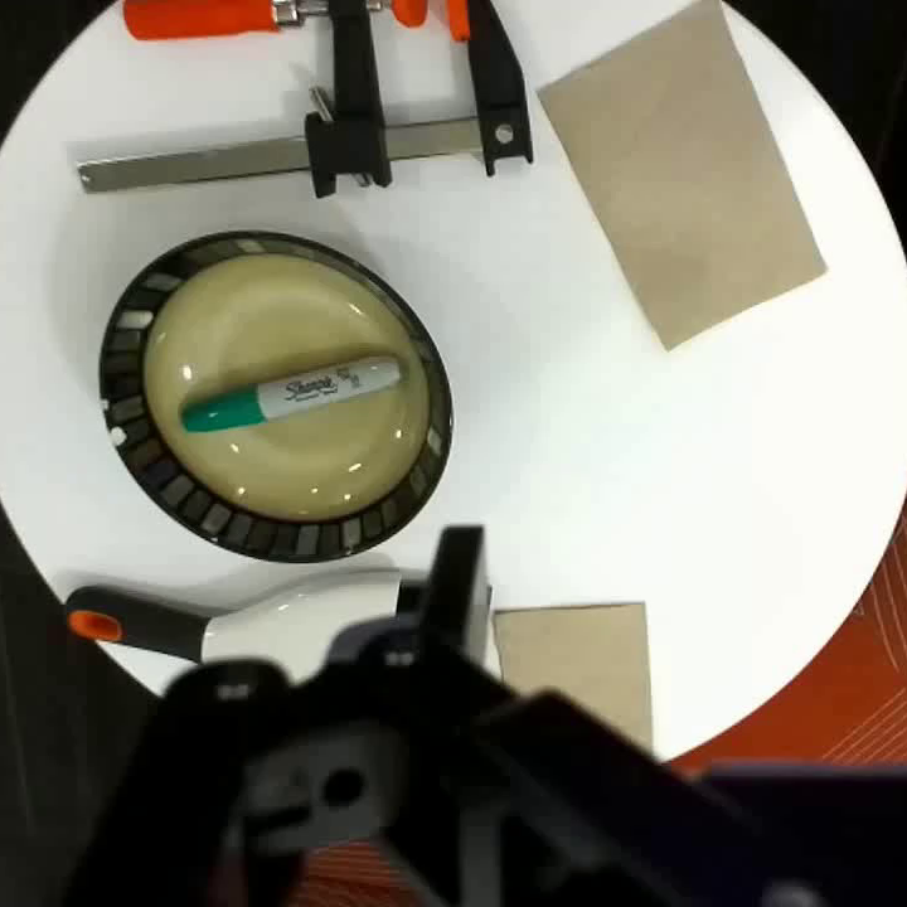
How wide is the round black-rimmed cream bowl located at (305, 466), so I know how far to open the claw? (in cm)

The round black-rimmed cream bowl located at (305, 466): about 19.6 cm.

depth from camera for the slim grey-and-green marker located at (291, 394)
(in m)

That's 0.554 m.

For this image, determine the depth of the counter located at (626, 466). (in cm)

The depth is 61.0 cm.

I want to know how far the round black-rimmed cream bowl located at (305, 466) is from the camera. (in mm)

Maybe 593 mm.

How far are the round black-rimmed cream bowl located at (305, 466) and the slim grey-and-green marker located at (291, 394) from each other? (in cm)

They're about 5.9 cm apart.

